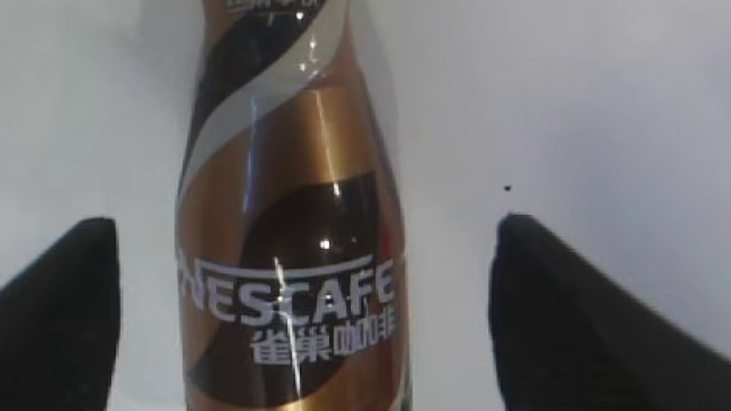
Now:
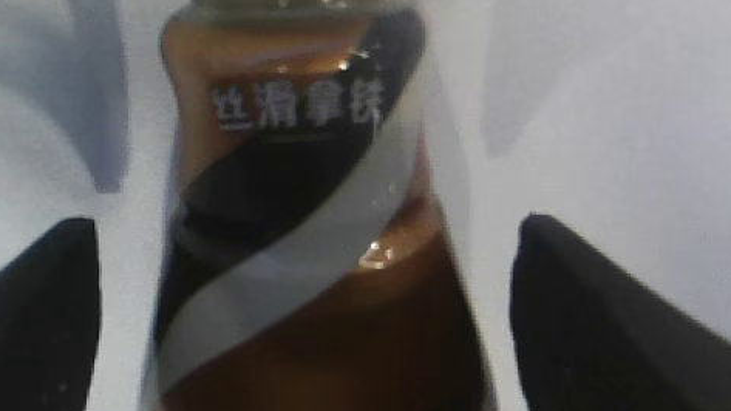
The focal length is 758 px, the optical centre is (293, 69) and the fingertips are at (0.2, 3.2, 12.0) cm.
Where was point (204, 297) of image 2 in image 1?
[216, 113]
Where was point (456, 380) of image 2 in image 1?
[366, 162]
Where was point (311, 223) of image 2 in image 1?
[279, 63]
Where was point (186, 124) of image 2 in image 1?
[209, 17]
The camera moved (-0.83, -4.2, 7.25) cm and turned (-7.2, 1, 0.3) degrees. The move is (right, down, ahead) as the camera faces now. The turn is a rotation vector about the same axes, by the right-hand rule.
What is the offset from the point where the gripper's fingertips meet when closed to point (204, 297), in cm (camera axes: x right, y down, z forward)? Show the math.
Match in image 1: (216, 113)
Lens distortion: small
Without the rotation = (216, 113) rotated by (7.2, -1, -0.3) degrees = (203, 18)
Shift in y = 18 − 297 = -279 px
Pixels from centre = 18 − 69 = -51 px
Depth = (focal length × move down − pixels from centre × move ahead) / shift = (758 × (-4.2) − (-51) × 7.25) / (-279) = (-3183.6 − (-369.75)) / (-279) = -2813.85 / (-279) = 10.1 cm
Right of the camera = (x − centre x) × depth / focal length = (204 − 293) × 10.1 / 758 = -1.2 cm
Down from the camera = (y − centre y) × depth / focal length = (297 − 69) × 10.1 / 758 = 3.0 cm
Offset = (right, down, depth) − fingertips = (-1.2, 3.0, 10.1) − (0.2, 3.2, 12.0) = (-1.4, -0.2, -1.9) cm
Between the fingers? yes
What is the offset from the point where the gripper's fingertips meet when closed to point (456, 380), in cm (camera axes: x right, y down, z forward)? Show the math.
Match in image 1: (366, 162)
Lens distortion: small
Without the rotation = (366, 162) rotated by (7.2, -1, -0.3) degrees = (352, 66)
Shift in y = 66 − 380 = -314 px
Pixels from centre = 66 − 69 = -3 px
Depth = (focal length × move down − pixels from centre × move ahead) / shift = (758 × (-4.2) − (-3) × 7.25) / (-314) = (-3183.6 − (-21.75)) / (-314) = -3161.85 / (-314) = 10.1 cm
Right of the camera = (x − centre x) × depth / focal length = (456 − 293) × 10.1 / 758 = 2.2 cm
Down from the camera = (y − centre y) × depth / focal length = (380 − 69) × 10.1 / 758 = 4.1 cm
Offset = (right, down, depth) − fingertips = (2.2, 4.1, 10.1) − (0.2, 3.2, 12.0) = (2.0, 0.9, -1.9) cm
Between the fingers? yes
